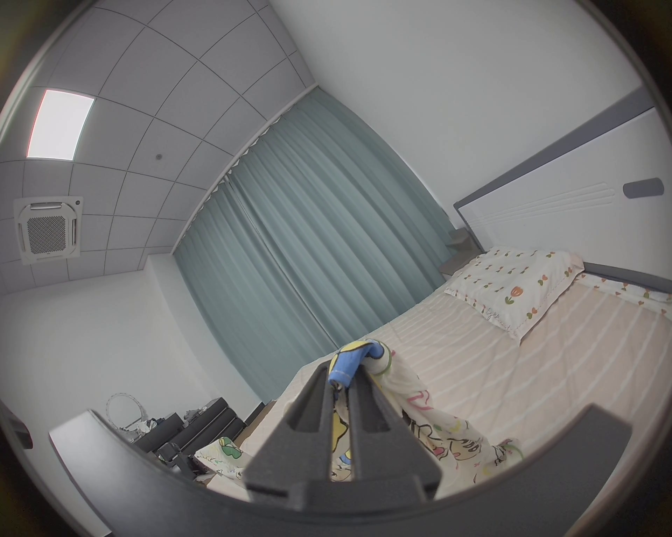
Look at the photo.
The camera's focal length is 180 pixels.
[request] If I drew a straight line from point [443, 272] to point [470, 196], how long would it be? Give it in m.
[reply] Approx. 0.79 meters
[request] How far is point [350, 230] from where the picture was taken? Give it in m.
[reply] Approx. 1.68 meters
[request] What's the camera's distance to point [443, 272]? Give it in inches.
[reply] Approx. 59 inches
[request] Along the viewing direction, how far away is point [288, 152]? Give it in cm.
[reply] Approx. 174 centimeters
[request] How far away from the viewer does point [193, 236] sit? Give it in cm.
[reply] Approx. 225 centimeters
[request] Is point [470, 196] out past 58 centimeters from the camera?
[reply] Yes
